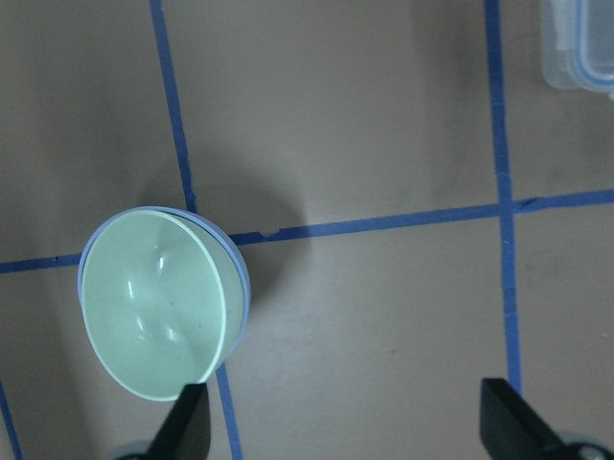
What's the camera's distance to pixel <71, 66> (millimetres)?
~359 millimetres.
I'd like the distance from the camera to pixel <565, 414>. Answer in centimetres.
~35.3 centimetres.
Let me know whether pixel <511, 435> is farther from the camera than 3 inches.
Yes.
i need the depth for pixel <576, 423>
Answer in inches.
~13.9 inches.
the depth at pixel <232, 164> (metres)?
~0.354 metres.
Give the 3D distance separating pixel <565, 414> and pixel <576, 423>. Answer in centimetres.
~1.1 centimetres.
